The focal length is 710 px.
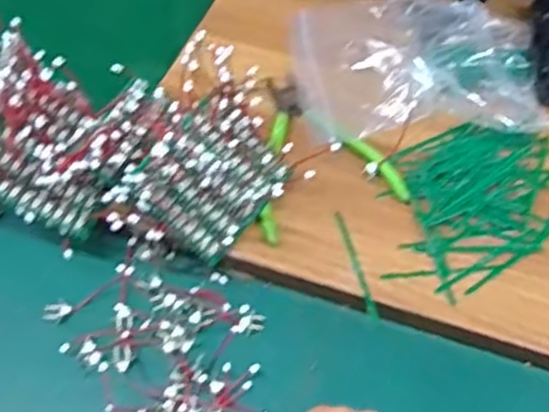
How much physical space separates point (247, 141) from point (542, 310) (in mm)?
227

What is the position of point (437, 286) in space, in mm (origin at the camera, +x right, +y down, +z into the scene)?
(109, 54, 469)

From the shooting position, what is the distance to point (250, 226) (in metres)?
0.502

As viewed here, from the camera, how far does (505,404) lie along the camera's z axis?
448mm

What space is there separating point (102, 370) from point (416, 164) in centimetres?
25.5

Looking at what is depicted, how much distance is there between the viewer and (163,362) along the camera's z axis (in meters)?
0.479

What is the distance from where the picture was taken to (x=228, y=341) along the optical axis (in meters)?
0.485

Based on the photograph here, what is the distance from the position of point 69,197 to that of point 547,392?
340 millimetres

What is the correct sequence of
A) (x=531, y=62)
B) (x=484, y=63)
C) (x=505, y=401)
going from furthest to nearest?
(x=531, y=62), (x=484, y=63), (x=505, y=401)

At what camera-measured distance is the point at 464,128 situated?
0.534 meters

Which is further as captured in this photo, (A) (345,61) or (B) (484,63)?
(A) (345,61)

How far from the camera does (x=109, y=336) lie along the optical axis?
49.5cm

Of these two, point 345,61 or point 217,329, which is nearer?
point 217,329

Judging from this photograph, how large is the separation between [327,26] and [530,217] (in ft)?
0.764

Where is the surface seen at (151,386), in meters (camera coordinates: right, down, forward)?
(-0.076, 0.114, 0.473)

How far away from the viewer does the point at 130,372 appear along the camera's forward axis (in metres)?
0.480

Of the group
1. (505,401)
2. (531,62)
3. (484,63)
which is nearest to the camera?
(505,401)

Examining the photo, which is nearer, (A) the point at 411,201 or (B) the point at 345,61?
(A) the point at 411,201

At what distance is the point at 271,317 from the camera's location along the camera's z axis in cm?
49.4

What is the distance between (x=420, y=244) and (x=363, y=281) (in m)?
0.048

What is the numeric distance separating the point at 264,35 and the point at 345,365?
0.292 metres

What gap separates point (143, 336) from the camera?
49.0 centimetres

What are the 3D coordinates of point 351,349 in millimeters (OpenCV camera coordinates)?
(52, 94, 473)
